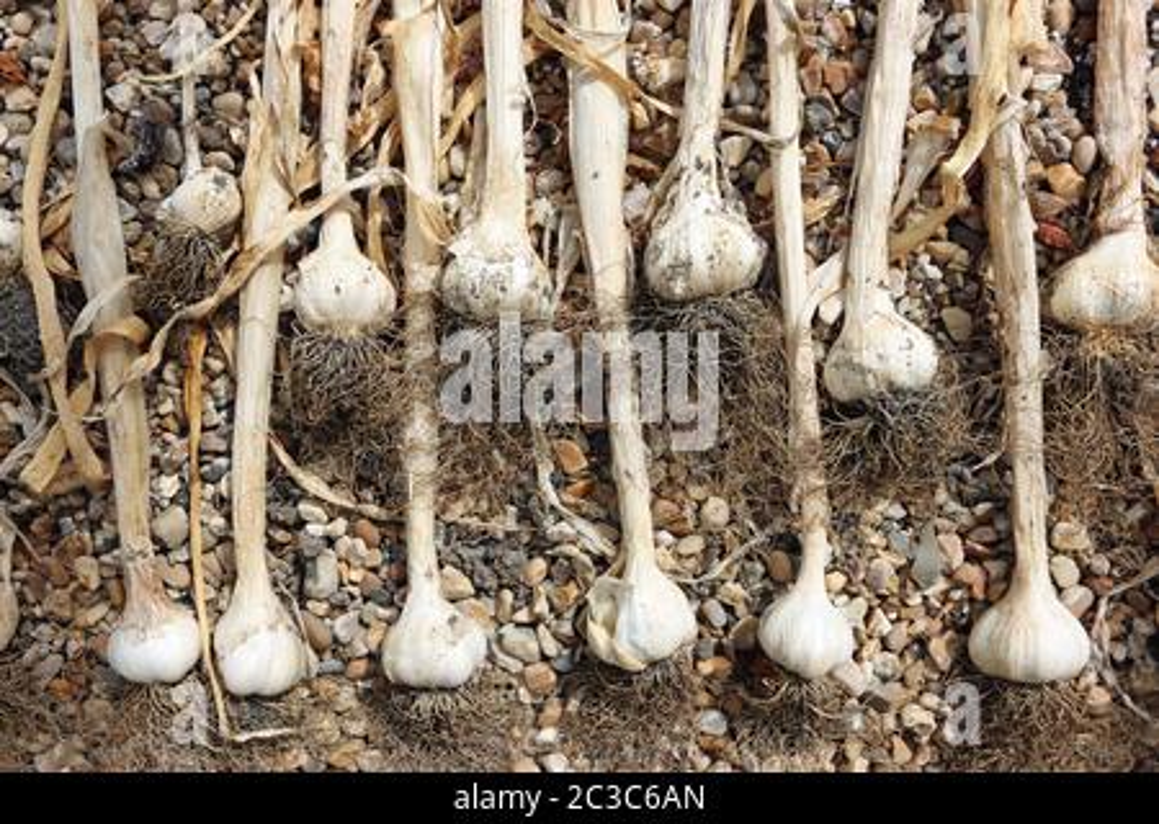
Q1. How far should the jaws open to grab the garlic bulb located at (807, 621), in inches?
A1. 1.6

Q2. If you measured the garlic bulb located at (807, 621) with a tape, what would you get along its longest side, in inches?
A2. 2.6

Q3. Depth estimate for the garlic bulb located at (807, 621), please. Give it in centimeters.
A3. 84.8

